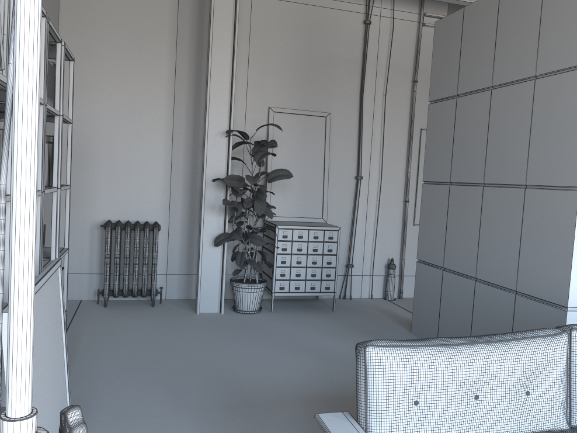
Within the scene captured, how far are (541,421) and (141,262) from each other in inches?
195

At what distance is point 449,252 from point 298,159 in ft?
8.01

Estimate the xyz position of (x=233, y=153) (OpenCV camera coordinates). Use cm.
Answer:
(-68, -78, 644)

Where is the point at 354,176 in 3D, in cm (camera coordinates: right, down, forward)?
(88, -53, 689)

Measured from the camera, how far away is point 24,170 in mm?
435

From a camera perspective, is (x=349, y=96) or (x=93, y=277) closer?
(x=93, y=277)

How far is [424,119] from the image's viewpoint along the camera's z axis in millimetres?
7096

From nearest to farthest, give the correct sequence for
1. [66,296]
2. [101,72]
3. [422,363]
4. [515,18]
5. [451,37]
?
[422,363], [66,296], [515,18], [451,37], [101,72]

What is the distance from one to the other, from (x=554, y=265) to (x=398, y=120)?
12.4 feet

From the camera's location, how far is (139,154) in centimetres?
614

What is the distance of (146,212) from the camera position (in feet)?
20.4

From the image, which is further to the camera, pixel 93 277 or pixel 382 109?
pixel 382 109

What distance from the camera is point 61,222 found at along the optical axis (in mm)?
5975

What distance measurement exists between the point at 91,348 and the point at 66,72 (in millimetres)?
3182

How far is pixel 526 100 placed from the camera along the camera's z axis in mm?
3958

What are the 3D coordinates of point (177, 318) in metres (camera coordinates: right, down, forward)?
(-1.19, 1.09, 5.58)

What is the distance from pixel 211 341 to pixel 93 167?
8.51 feet

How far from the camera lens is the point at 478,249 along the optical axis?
4.46 metres

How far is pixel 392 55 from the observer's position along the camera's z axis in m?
6.89

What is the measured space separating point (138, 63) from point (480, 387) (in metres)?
5.28

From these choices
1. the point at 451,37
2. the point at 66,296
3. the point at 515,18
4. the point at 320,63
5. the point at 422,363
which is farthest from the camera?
the point at 320,63

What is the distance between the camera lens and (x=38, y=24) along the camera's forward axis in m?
0.43
